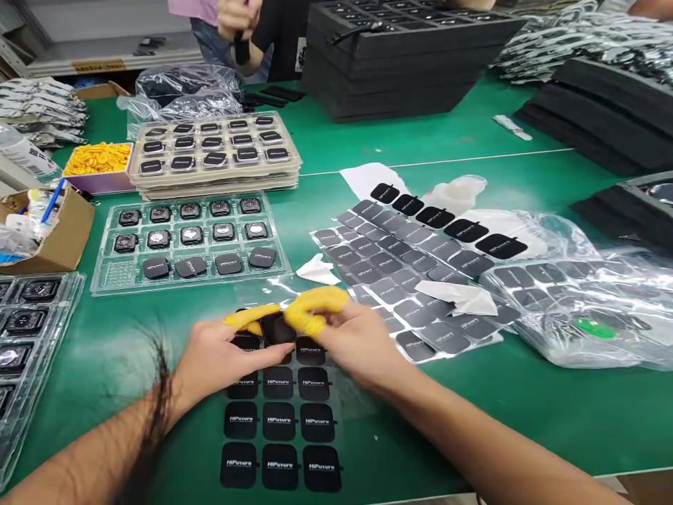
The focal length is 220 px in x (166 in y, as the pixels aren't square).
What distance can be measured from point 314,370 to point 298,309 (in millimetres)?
129

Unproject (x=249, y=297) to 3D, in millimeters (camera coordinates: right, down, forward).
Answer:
(-123, 87, 305)

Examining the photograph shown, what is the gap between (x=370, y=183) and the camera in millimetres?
458

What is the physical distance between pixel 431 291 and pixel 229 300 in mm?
293

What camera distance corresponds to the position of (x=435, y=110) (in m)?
0.707

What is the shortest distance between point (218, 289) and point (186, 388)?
0.519ft

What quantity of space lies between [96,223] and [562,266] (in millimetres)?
755

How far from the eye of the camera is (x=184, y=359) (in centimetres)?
19.1

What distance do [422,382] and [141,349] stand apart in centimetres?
31.5

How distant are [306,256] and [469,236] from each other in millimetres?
234

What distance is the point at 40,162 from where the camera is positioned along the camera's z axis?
0.256m

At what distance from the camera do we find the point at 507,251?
40.6 cm

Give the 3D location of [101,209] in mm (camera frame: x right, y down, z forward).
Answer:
(-438, -113, 306)

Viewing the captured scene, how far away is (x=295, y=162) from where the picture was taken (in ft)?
1.300

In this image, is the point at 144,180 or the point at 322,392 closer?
the point at 322,392

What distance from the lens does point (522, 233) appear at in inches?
19.26

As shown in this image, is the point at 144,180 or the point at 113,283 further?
the point at 144,180

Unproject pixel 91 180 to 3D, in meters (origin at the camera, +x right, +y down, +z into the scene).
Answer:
(-0.440, -0.184, 0.290)

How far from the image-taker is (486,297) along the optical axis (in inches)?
14.88

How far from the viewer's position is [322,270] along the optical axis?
35.6cm
